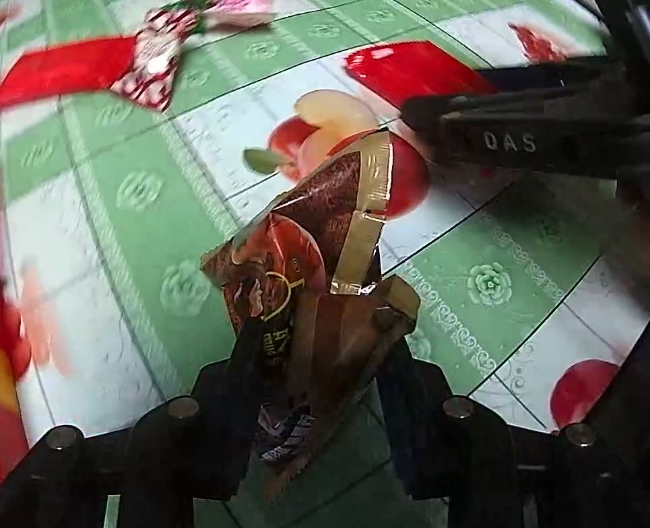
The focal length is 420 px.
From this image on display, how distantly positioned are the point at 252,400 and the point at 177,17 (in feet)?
0.74

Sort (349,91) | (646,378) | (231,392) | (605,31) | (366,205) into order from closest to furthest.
(231,392) < (366,205) < (646,378) < (349,91) < (605,31)

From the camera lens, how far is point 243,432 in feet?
0.27

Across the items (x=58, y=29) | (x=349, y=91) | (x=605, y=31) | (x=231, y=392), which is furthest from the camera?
(x=605, y=31)

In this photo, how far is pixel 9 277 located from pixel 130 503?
0.512 feet

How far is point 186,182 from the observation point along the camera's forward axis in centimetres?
18.4

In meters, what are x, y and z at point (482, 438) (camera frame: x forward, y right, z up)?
(0.070, 0.030, -0.034)

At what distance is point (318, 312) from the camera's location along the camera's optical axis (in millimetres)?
108

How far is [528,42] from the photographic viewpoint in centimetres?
27.1

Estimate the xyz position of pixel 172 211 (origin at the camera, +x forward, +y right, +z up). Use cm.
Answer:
(17.6, -6.8, 2.3)

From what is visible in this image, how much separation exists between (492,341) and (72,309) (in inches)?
6.72

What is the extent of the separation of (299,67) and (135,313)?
6.70 inches

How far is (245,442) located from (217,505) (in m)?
0.06

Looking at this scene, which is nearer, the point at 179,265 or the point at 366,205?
the point at 366,205

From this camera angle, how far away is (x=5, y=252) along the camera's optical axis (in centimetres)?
15.9

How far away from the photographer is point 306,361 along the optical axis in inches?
4.27

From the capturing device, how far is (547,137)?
11.2 centimetres

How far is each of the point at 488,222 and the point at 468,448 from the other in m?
0.13

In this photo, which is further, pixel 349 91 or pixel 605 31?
pixel 605 31

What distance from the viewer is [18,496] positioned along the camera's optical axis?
5.2cm

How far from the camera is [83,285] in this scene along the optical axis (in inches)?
6.11

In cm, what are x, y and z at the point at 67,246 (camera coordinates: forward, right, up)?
(16.3, -11.7, 0.5)

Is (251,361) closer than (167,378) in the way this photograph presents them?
Yes
